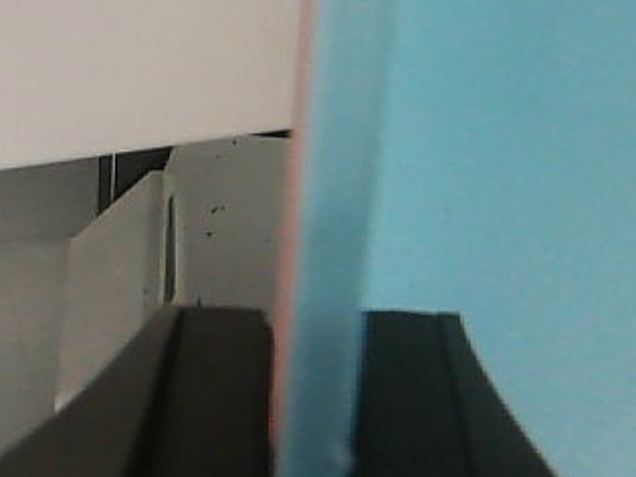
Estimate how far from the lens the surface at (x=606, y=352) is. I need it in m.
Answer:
0.189 meters
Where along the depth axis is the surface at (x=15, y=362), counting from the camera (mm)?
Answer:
1110 millimeters
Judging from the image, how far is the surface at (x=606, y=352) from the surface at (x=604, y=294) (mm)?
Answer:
11 millimeters
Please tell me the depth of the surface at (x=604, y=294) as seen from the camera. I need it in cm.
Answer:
18.6 centimeters
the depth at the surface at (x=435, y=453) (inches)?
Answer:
3.5 inches
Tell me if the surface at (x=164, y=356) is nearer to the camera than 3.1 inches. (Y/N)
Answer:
N
